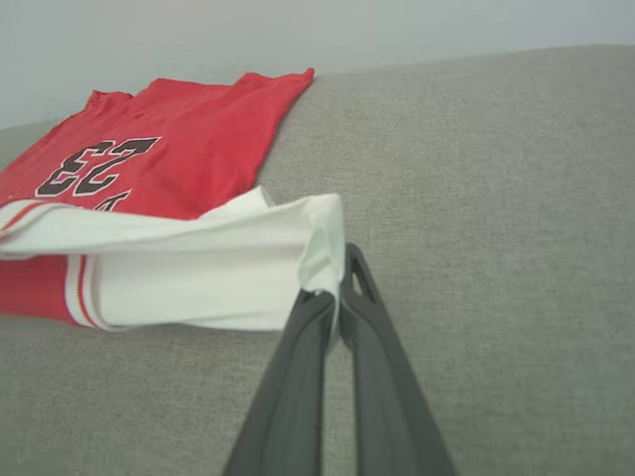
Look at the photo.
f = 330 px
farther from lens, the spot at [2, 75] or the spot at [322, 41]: the spot at [2, 75]
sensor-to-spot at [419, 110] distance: 275 mm
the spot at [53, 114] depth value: 660 mm
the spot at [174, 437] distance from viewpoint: 171 mm
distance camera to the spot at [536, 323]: 158 mm
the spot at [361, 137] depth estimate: 266 mm
